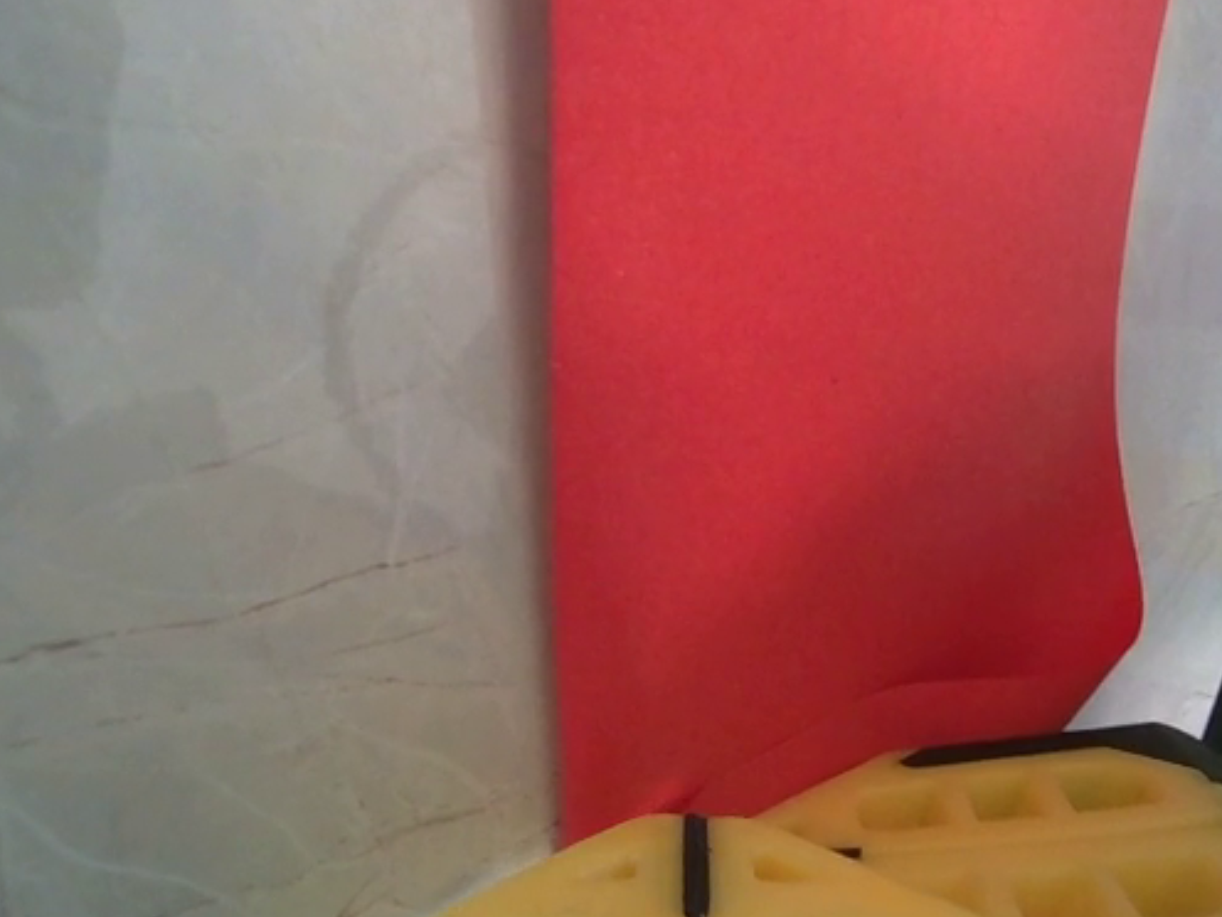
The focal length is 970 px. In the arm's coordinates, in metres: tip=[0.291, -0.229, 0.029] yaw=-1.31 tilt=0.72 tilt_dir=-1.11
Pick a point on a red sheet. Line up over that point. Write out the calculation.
Red sheet: at (843, 131)
Going straight down, the gripper lands at: (623, 814)
Gap right in the picture ≈ 0.028 m
Gap up in the picture ≈ 0.068 m
Picture right, in the arm's axes = (cos(yaw), sin(yaw)) = (cos(-1.31), sin(-1.31)) = (0.258, -0.966)
Picture up, in the arm's axes = (-sin(yaw), cos(yaw)) = (0.966, 0.258)
Move = gap right · picture right + gap up · picture up = 0.028 · (0.258, -0.966) + 0.068 · (0.966, 0.258) = (0.073, -0.010) m
Target = tip + move = (0.291, -0.229) + (0.073, -0.010) = (0.364, -0.239) m
Distance to move = √(0.073² + (-0.010)²) = 0.074 m
Lined up to begin with (within 0.02 m)? 0.074 ≥ 0.02, so no
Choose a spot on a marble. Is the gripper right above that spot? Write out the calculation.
Marble: at (230, 151)
Going straight down, the gripper lands at: (623, 814)
Gap right in the picture ≈ -0.029 m
Gap up in the picture ≈ 0.066 m
Picture right, in the arm's axes = (cos(yaw), sin(yaw)) = (cos(-1.31), sin(-1.31)) = (0.258, -0.966)
Picture up, in the arm's axes = (-sin(yaw), cos(yaw)) = (0.966, 0.258)
Move = gap right · picture right + gap up · picture up = -0.029 · (0.258, -0.966) + 0.066 · (0.966, 0.258) = (0.056, 0.045) m
Target = tip + move = (0.291, -0.229) + (0.056, 0.045) = (0.347, -0.184) m
Distance to move = √(0.056² + 0.045²) = 0.072 m
Lined up (within 0.02 m)? 0.072 ≥ 0.02, so no
